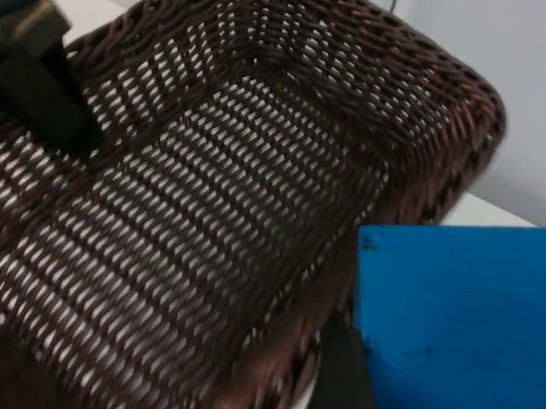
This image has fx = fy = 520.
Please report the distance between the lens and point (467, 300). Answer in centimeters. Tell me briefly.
Approximately 9.9 cm.
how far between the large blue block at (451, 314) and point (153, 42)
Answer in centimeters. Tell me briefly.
About 36.4 cm, straight-line.
